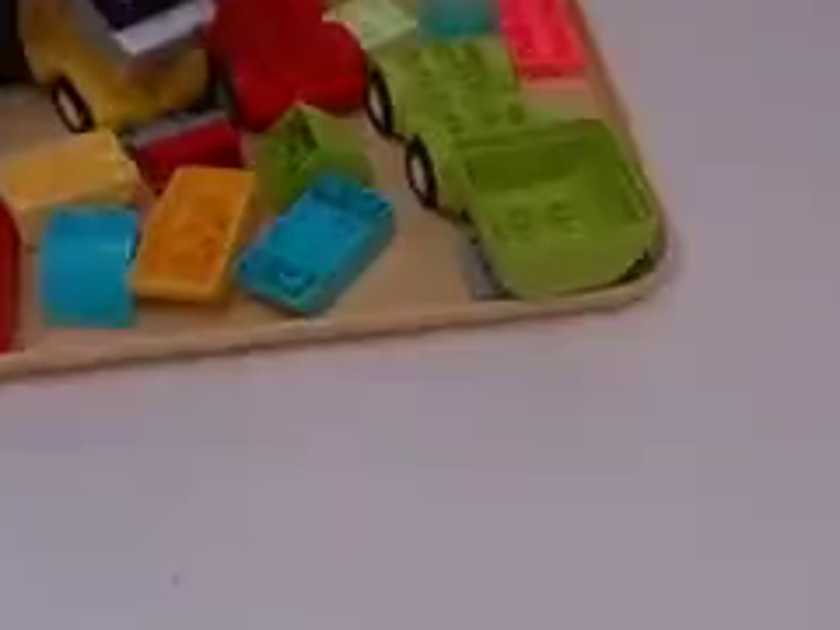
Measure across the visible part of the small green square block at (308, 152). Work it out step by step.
Physical size: about 4.2 cm
Edge pixels: (257, 167), (359, 139)
Apparent size = sqrt((359 - 257)^2 + (167 - 139)^2) = 106 px
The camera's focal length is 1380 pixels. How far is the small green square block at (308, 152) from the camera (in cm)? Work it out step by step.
Distance from the camera = focal length * physical size / apparent size = 1380 * 4.2 / 106 = 54.7 cm
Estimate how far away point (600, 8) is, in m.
0.674
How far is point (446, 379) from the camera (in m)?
0.502
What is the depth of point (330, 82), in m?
0.579
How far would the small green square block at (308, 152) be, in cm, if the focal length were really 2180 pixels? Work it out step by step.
Distance from the camera = focal length * physical size / apparent size = 2180 * 4.2 / 106 = 86.4 cm
